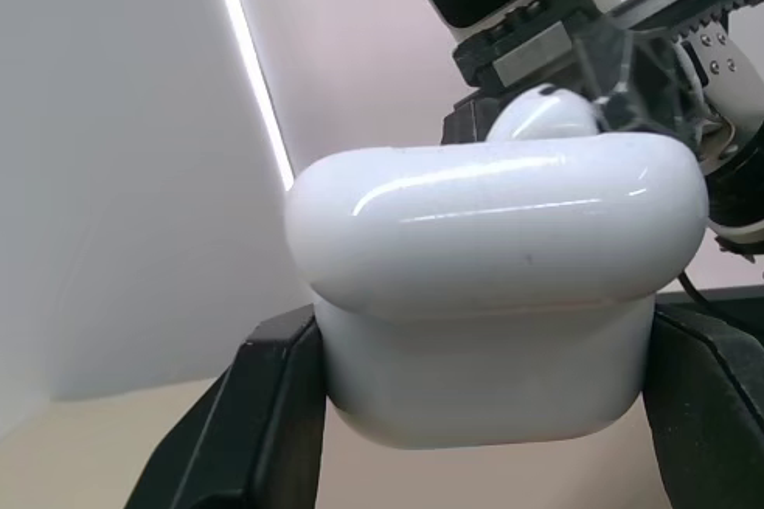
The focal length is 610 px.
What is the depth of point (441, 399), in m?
0.091
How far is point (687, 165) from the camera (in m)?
0.073
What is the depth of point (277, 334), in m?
0.084
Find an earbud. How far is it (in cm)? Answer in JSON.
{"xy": [548, 112], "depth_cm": 8.5}
